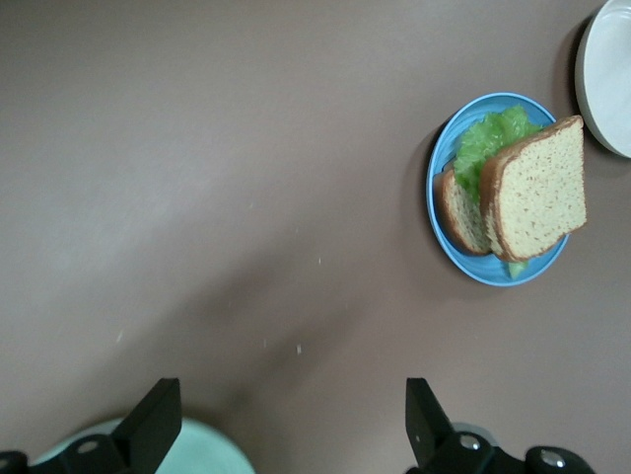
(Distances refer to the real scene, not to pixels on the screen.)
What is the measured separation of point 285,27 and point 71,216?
9.36 inches

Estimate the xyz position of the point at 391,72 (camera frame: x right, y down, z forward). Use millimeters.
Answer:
(72, -166, 374)

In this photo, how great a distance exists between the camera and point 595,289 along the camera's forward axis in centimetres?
48.0

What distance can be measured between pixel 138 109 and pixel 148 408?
251 mm

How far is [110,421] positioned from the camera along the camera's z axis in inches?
11.63

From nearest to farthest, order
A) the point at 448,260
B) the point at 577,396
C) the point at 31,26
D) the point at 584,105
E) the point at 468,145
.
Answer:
1. the point at 31,26
2. the point at 468,145
3. the point at 448,260
4. the point at 584,105
5. the point at 577,396

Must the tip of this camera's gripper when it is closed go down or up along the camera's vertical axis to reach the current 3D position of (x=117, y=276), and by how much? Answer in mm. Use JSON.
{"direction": "up", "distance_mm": 35}

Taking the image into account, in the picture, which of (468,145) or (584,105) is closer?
(468,145)

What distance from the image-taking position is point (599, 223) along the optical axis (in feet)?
1.572

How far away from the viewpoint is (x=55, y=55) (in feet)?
0.917

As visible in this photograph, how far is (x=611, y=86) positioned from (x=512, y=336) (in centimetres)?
33.4

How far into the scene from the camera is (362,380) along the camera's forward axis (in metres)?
0.372

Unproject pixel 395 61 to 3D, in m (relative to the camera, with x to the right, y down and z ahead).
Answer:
(0.076, -0.177, 0.375)

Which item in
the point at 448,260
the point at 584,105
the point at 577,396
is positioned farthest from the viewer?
the point at 577,396

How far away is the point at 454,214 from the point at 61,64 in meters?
0.354

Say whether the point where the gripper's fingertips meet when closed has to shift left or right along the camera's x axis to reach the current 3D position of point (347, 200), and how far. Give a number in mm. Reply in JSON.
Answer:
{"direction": "right", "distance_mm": 38}

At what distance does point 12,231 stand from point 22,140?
0.066m

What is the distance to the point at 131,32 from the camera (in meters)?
0.296

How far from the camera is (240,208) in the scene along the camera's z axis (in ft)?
1.076

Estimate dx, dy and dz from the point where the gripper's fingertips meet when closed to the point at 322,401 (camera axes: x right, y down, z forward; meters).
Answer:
(0.014, 0.088, 0.194)

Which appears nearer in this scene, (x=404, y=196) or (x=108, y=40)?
(x=108, y=40)

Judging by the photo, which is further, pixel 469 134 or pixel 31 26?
pixel 469 134

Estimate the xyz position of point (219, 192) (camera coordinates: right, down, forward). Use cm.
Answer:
(-8.4, -4.1, 32.2)

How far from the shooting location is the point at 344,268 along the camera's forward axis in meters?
0.363

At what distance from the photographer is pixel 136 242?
11.86 inches

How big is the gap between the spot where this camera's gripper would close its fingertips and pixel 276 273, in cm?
18.2

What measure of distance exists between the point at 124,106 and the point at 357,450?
1.219 ft
